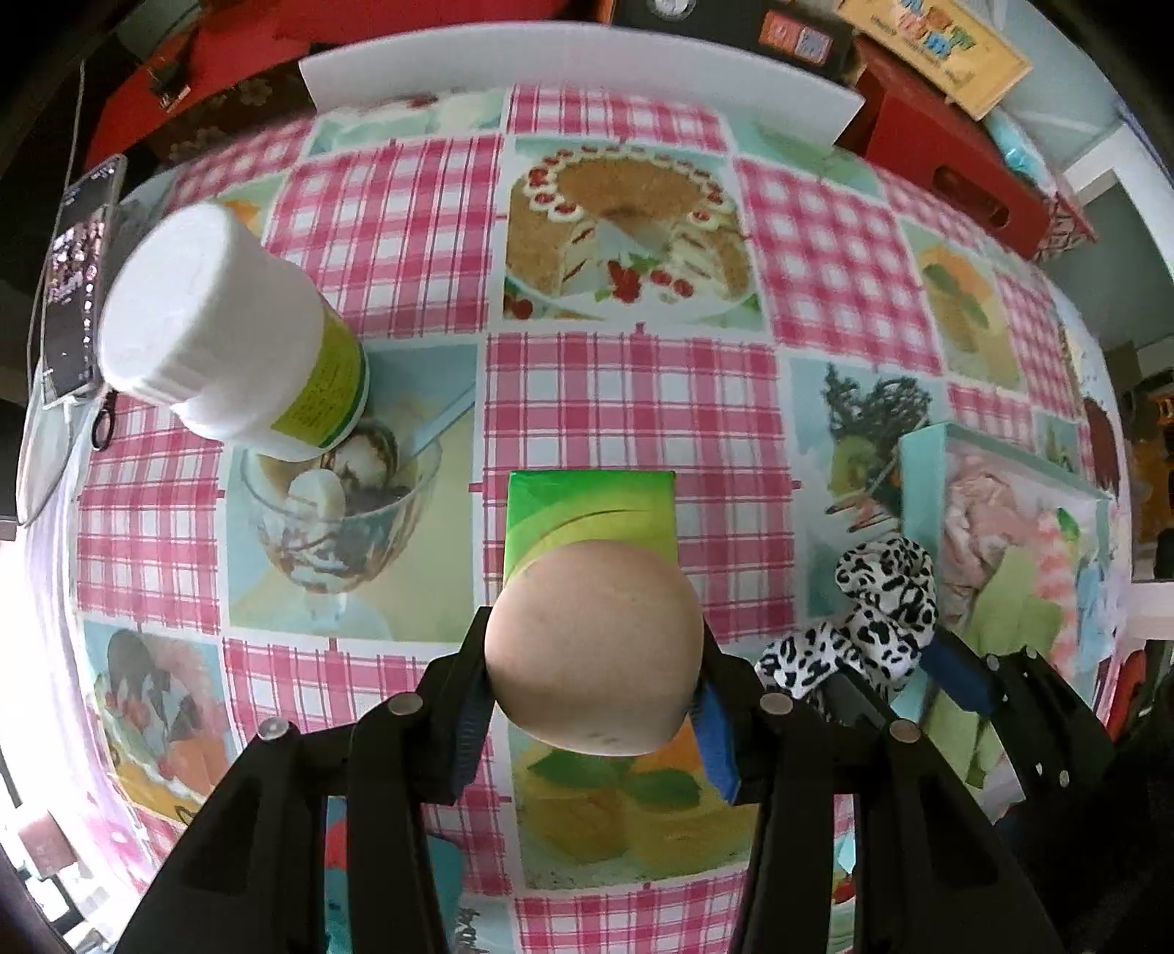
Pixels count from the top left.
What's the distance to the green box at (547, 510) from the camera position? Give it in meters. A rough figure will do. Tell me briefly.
0.11 meters or so.
